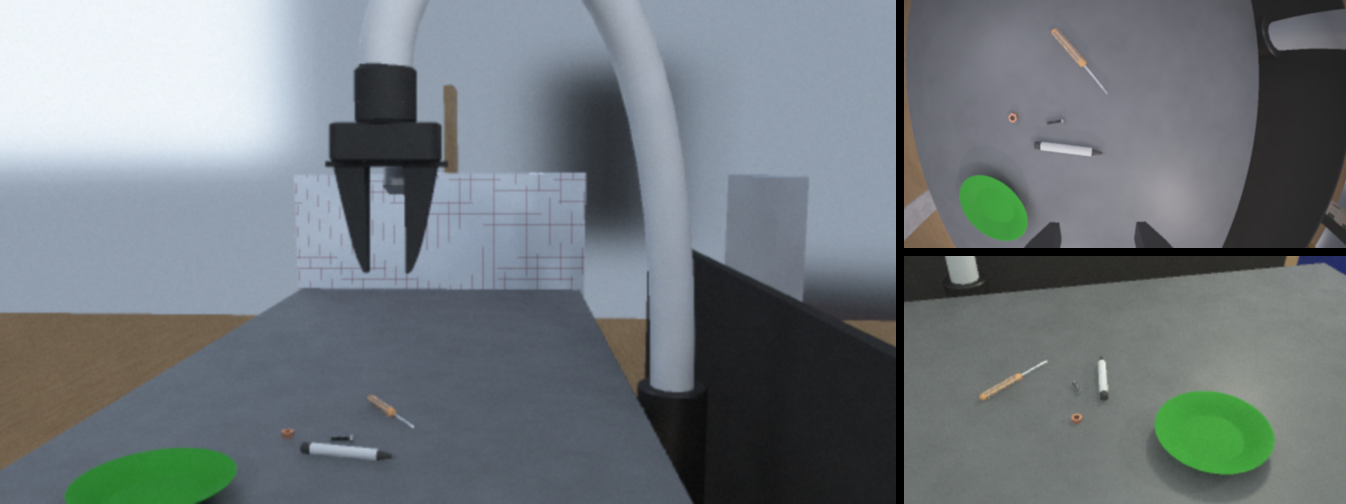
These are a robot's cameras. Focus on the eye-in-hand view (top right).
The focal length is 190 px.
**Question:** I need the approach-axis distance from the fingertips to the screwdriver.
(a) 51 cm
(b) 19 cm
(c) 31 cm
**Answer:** (b)

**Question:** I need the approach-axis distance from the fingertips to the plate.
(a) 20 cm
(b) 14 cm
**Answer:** (a)

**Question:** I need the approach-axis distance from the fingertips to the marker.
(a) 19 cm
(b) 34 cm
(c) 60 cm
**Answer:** (a)

